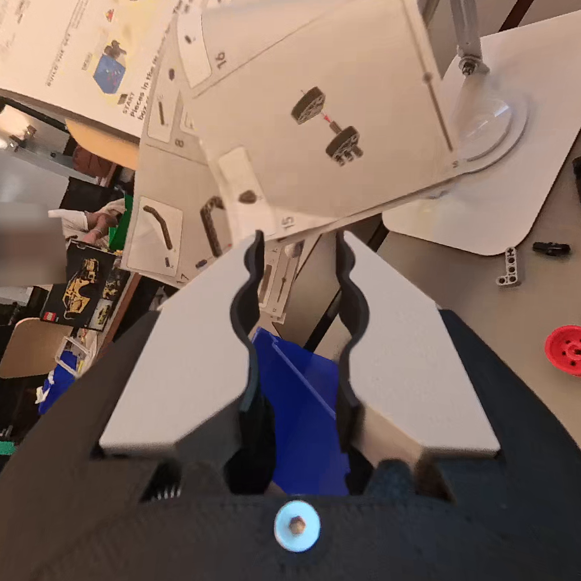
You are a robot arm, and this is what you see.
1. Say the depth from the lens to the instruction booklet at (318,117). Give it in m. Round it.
about 0.15m
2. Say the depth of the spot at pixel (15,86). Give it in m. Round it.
about 0.30m
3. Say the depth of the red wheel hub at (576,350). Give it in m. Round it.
about 0.23m
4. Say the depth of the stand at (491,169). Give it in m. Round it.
about 0.32m
